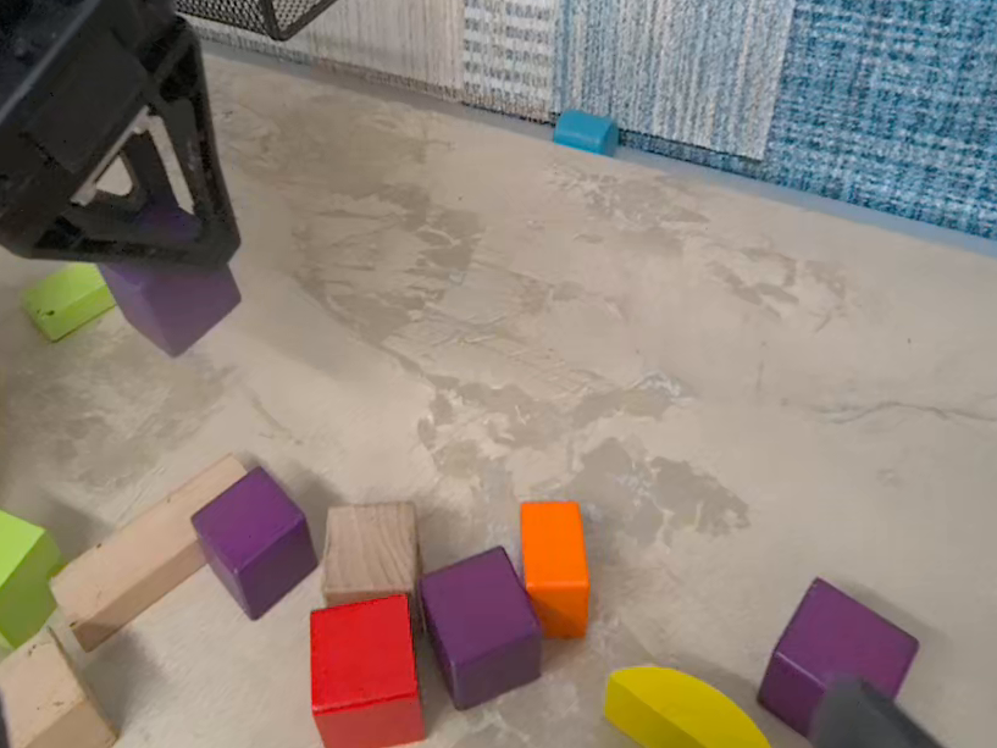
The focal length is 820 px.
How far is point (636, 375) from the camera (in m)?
0.350
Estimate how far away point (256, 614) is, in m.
0.285
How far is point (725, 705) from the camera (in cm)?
22.6
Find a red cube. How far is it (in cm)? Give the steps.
Position in the image: (366, 665)
Endpoints: (311, 682), (417, 669)
Apparent size = √((417 − 311)² + (682 − 669)²) = 107 px
Real size ≈ 3.1 cm
Distance from the camera = focal length × real size / apparent size = 820 × 3.1 / 107 = 23.8 cm
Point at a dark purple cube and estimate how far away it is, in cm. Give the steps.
Position in the image: (480, 609)
Endpoints: (431, 647), (531, 607)
Apparent size = √((531 − 431)² + (647 − 607)²) = 108 px
Real size ≈ 3.2 cm
Distance from the camera = focal length × real size / apparent size = 820 × 3.2 / 108 = 24.3 cm
